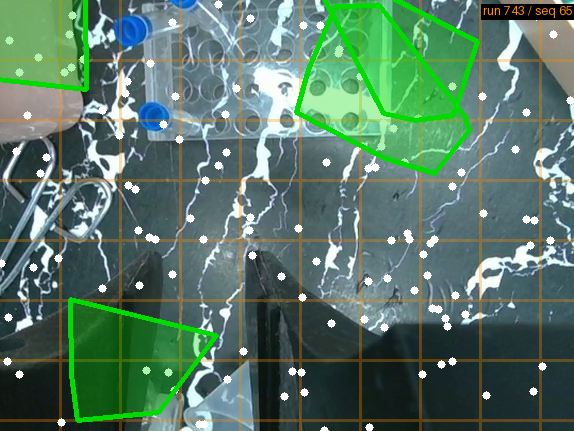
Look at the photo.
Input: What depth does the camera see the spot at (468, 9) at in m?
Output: 0.268 meters.
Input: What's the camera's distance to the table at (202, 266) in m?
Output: 0.299 meters.
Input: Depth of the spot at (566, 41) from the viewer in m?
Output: 0.240 meters.
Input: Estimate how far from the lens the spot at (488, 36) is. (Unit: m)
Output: 0.270 meters.
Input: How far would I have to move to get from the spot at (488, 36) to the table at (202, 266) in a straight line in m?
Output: 0.215 meters.
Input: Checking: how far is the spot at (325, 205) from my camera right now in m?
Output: 0.289 meters.
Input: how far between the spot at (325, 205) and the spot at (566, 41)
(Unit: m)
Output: 0.146 meters.
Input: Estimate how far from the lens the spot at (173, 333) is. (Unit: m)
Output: 0.308 meters.
